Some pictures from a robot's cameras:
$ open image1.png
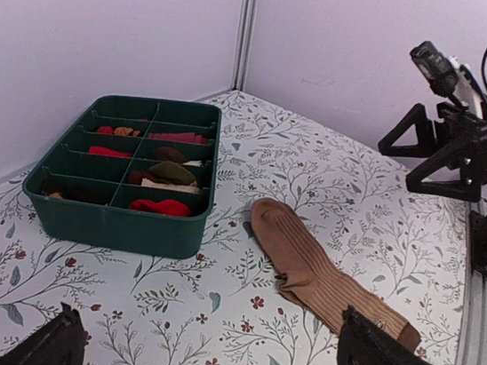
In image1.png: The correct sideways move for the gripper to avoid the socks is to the left.
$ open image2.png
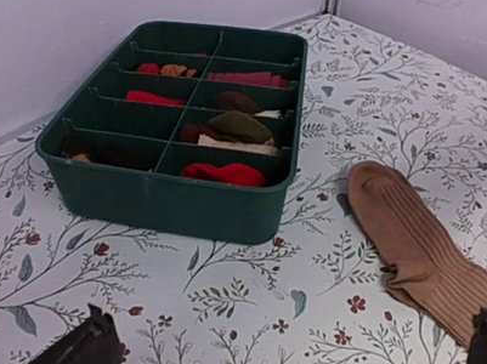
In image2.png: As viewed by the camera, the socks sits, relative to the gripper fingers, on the right.
